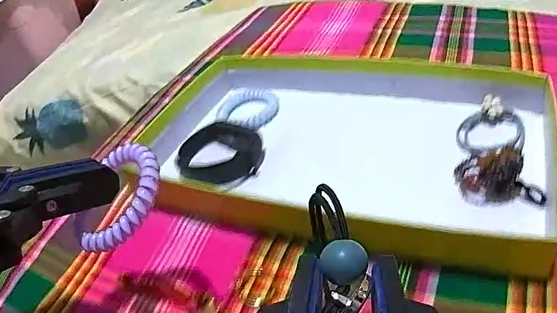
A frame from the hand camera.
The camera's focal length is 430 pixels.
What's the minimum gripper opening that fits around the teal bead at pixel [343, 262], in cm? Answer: ~1.3 centimeters.
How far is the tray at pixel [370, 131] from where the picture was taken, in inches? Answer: ~12.0 inches.
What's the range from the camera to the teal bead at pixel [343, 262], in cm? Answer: ~10.9 centimeters.
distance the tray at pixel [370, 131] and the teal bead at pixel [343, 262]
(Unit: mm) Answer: ~203 millimeters.
